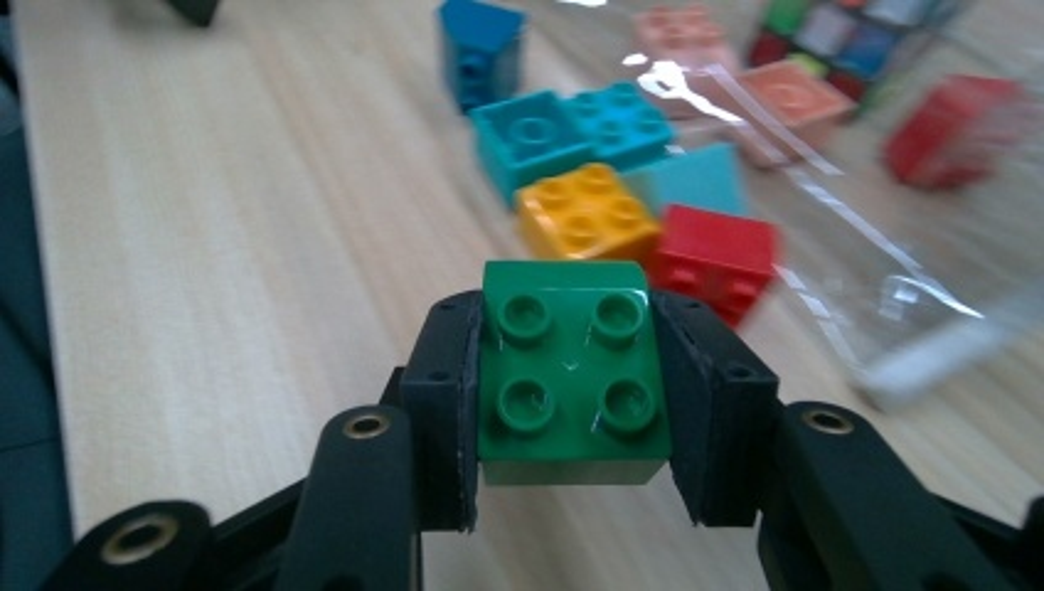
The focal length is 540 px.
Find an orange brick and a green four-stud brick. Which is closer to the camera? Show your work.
Orange brick: pixel (587, 208), depth ≈ 16.3 cm
Green four-stud brick: pixel (572, 370), depth ≈ 9.2 cm
Compare the depths: 9.2 < 16.3
Closer to the camera: green four-stud brick
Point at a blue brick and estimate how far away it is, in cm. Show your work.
Position in the image: (486, 50)
Opposite edges: (441, 56), (520, 56)
Apparent size = 520 - 441 = 79 px
Actual size ≈ 3.0 cm
Distance = focal length * actual size / apparent size = 540 * 3.0 / 79 = 20.5 cm
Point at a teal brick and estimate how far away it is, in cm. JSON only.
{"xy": [572, 129], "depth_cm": 18.0}
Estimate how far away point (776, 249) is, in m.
0.141
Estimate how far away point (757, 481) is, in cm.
7.3
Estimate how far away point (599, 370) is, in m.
0.092
